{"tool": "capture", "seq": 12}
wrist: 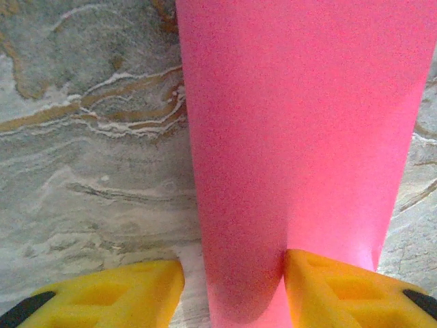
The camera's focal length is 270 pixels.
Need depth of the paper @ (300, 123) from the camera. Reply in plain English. Maybe 80 mm.
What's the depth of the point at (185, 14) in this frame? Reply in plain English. I'd estimate 58 mm.
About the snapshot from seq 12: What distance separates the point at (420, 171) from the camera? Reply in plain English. Looks like 113 mm.
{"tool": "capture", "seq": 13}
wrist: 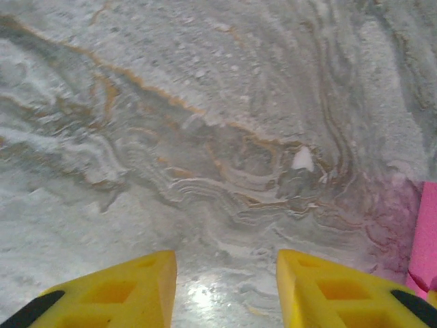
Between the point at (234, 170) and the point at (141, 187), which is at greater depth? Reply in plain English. Farther: the point at (234, 170)
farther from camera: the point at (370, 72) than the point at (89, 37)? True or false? true
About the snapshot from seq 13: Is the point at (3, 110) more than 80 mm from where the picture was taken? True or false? true
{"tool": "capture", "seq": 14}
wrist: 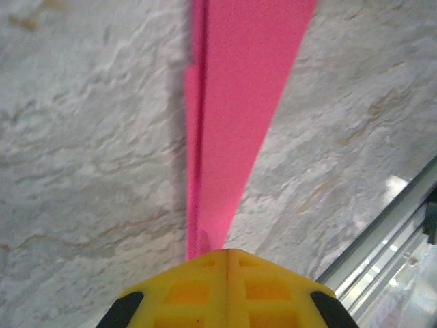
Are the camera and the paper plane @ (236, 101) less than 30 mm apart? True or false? false
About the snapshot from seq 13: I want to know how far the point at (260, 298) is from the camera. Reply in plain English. Approximately 189 mm.
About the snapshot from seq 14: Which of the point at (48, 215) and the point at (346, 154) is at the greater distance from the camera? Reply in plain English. The point at (346, 154) lies farther out.
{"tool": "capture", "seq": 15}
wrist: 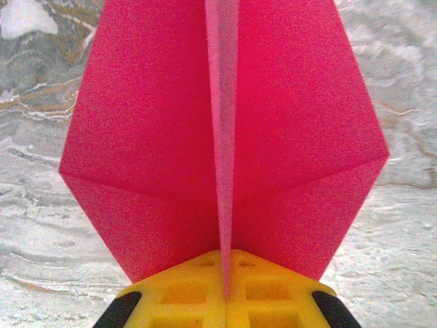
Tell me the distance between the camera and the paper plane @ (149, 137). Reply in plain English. 89 mm or so.
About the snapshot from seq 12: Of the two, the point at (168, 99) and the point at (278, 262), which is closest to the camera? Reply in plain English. The point at (168, 99), by the look of it.
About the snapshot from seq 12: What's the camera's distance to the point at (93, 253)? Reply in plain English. I'd say 76 mm.
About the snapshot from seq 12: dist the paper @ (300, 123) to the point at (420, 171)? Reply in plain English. Somewhere around 72 mm.
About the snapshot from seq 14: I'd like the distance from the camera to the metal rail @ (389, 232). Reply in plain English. It's roughly 216 mm from the lens.
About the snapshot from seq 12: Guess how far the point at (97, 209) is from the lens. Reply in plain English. The camera is 72 mm from the point at (97, 209).
